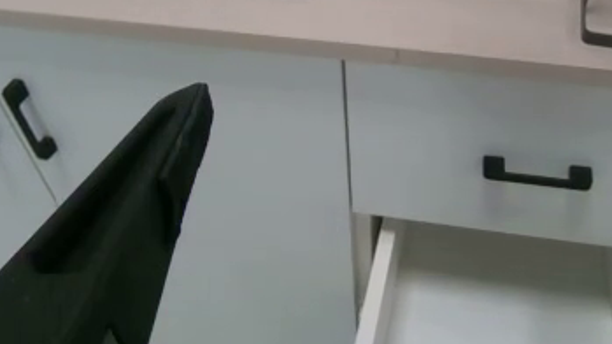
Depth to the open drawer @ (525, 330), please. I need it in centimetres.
70.6cm
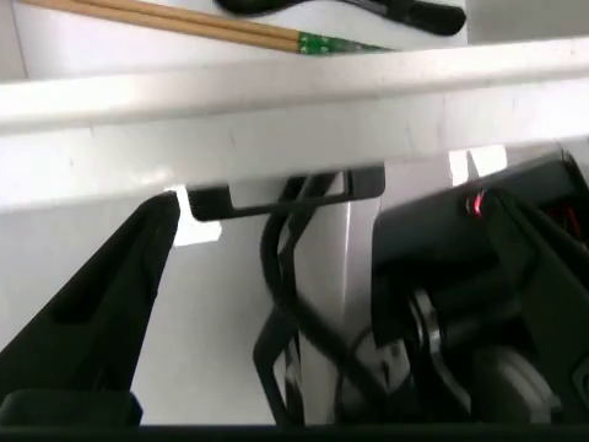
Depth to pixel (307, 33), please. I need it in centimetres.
26.4cm
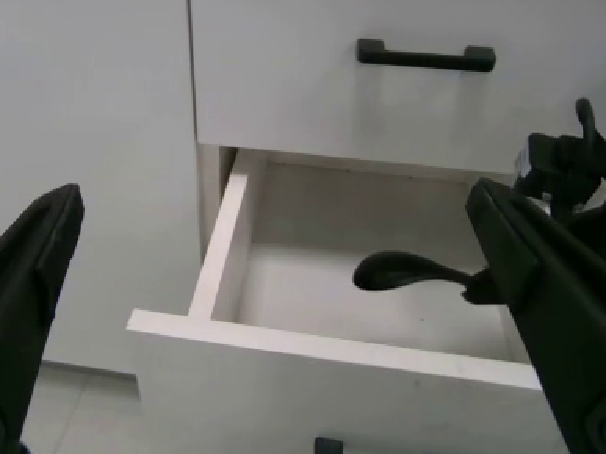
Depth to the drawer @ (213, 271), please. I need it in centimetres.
41.2cm
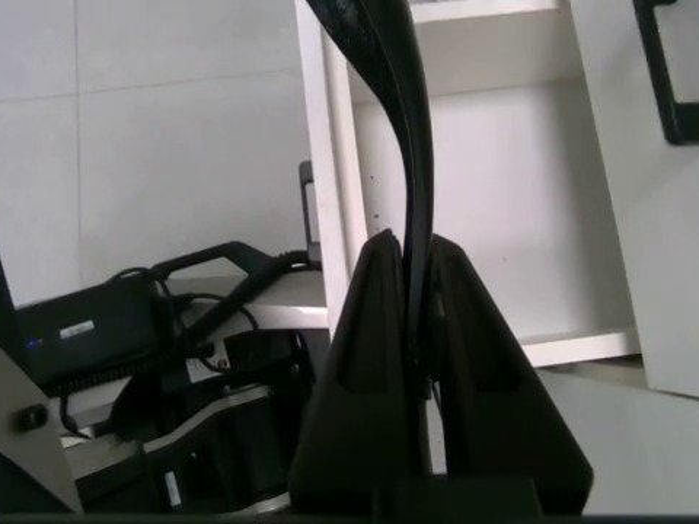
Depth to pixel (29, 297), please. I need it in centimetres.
94.3cm
